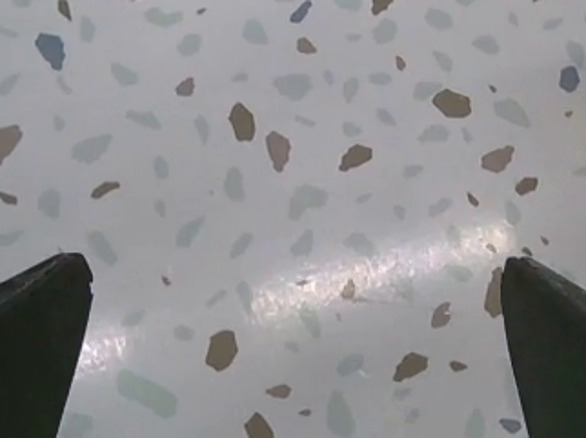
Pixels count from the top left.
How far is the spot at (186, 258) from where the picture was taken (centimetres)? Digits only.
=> 34.9
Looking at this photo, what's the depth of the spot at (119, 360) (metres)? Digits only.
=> 0.339
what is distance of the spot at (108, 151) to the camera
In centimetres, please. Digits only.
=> 35.4
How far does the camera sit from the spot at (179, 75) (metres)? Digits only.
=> 0.364
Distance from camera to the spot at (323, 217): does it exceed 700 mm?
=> Nope
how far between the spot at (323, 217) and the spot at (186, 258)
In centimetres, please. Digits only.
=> 7.0
